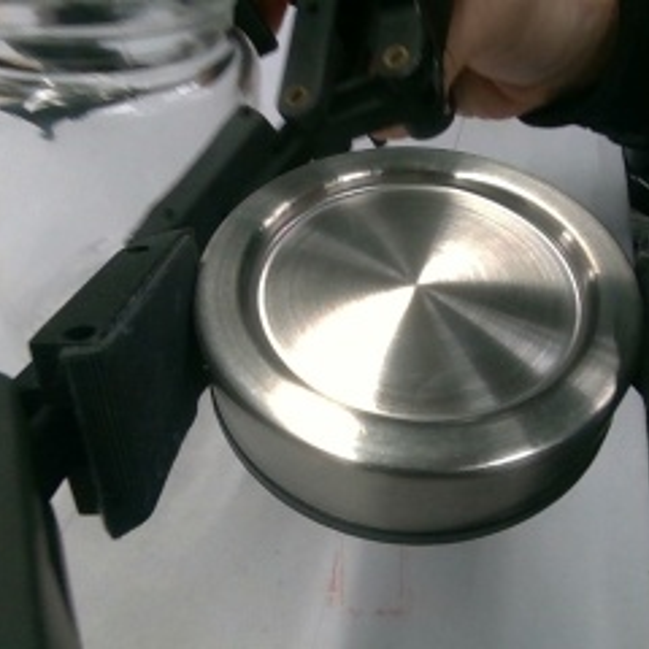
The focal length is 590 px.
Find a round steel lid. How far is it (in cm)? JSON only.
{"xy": [420, 315], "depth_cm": 9.1}
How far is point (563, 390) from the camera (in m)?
0.08
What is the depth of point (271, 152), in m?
0.16
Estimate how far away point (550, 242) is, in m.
0.10
